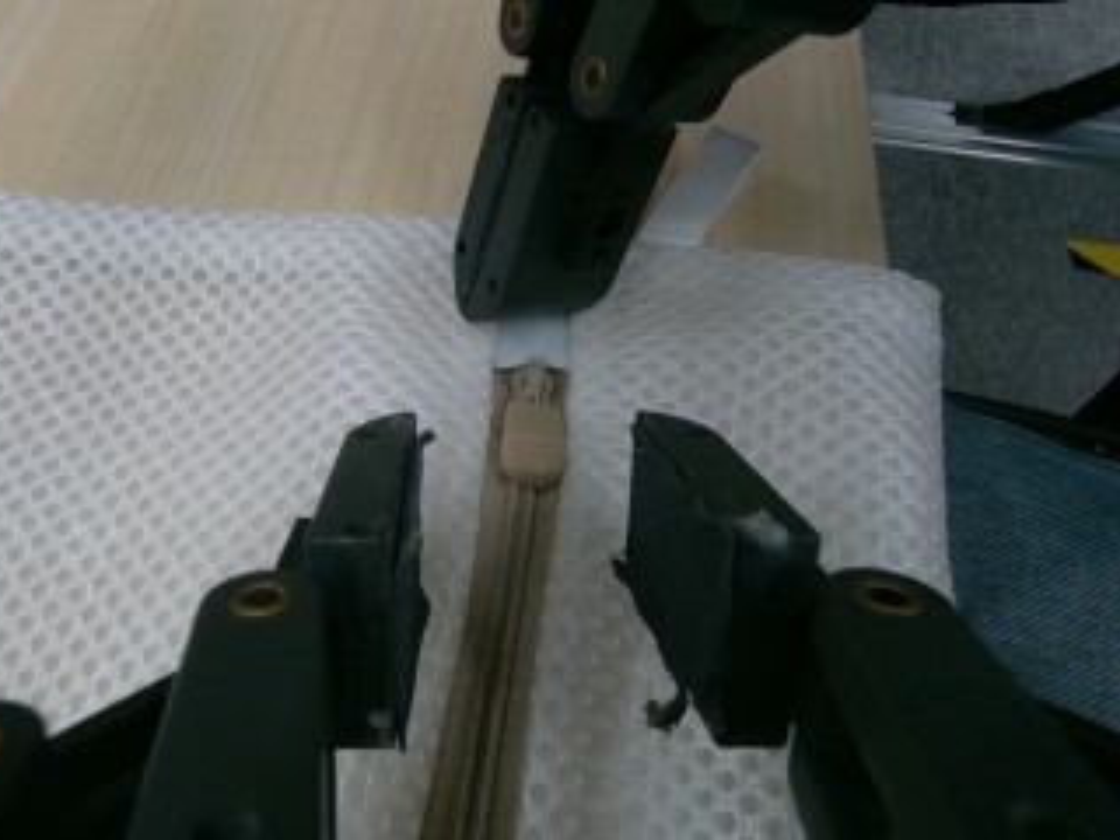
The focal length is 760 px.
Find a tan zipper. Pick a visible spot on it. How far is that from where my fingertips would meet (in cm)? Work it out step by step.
Where the fingertips would meet: at (530, 470), depth ≈ 11.4 cm
Tan zipper: at (477, 761), depth ≈ 10.6 cm
Forward = object depth - fingertip depth = 10.6 - 11.4 = -0.8 cm
Right of the fingertips ≈ -0.8 cm
Down from the fingertips ≈ 4.0 cm
Straight-line distance = sqrt(forward^2 + right^2 + down^2) = sqrt((-0.8)^2 + (-0.8)^2 + 4.0^2) = 4.2 cm
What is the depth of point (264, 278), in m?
0.143
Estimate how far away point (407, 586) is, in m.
0.080
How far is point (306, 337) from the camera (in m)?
0.136
